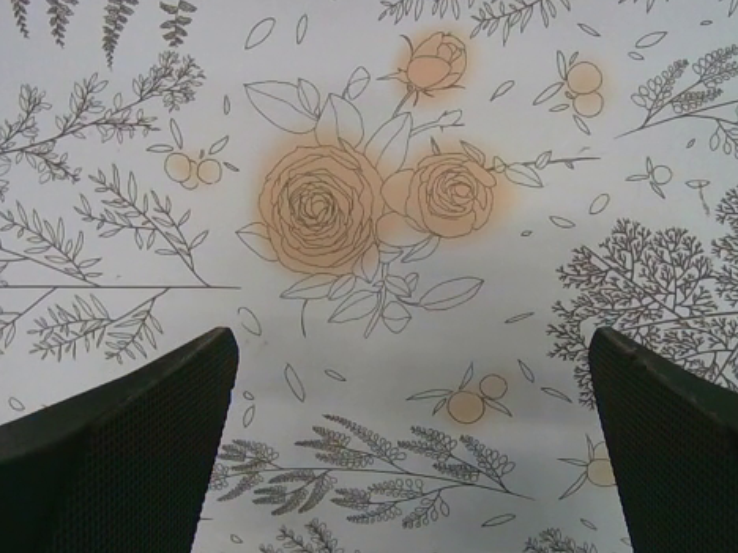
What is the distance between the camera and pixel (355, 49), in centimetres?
Roughly 18.9 centimetres.
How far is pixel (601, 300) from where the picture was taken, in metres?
About 0.184 metres from the camera.
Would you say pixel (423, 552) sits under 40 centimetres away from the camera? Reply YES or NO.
YES
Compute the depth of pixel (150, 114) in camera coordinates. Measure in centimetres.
Approximately 20.3 centimetres.
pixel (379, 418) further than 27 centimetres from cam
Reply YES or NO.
NO
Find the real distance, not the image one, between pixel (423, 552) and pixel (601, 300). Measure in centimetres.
About 10.0 centimetres apart.
